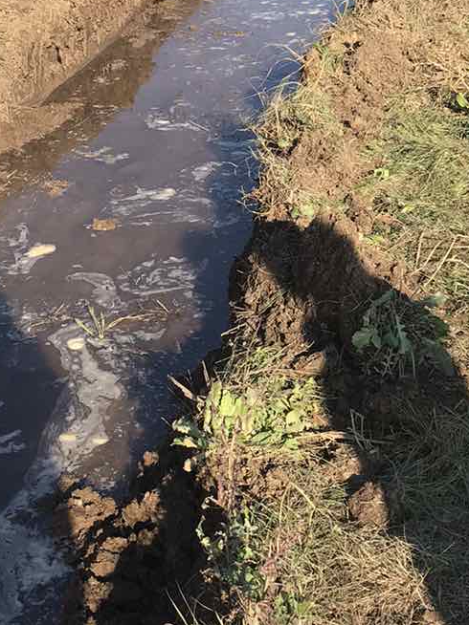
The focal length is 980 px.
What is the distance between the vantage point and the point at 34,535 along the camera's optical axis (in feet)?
14.9

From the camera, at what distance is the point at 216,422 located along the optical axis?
4203 millimetres

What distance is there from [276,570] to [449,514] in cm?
68

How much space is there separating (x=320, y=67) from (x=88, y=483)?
3.71 meters

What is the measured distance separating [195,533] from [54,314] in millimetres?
2330

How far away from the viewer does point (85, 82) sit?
359 inches

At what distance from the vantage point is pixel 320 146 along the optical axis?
6137 mm

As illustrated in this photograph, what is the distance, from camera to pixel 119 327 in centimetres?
591

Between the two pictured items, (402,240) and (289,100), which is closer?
(402,240)

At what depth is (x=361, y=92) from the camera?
6856 millimetres

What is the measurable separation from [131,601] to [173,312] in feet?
7.60

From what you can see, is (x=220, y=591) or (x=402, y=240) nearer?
(x=220, y=591)

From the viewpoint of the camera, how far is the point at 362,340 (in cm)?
438

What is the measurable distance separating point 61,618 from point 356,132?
12.0 feet

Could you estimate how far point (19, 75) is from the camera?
8.29m

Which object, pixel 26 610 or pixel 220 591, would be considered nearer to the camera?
pixel 220 591

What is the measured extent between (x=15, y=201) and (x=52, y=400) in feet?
7.68

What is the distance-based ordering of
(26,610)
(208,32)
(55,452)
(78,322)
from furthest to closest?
(208,32) > (78,322) > (55,452) > (26,610)

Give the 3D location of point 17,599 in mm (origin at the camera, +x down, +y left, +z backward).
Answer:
(1231, 938, -4251)

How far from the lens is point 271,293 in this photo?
5.20 meters

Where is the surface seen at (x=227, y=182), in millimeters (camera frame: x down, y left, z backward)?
(-1009, 60, -7467)

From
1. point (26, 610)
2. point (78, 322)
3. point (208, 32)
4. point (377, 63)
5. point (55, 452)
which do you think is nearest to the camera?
point (26, 610)

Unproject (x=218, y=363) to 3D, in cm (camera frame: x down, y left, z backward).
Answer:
(26, 9, -514)
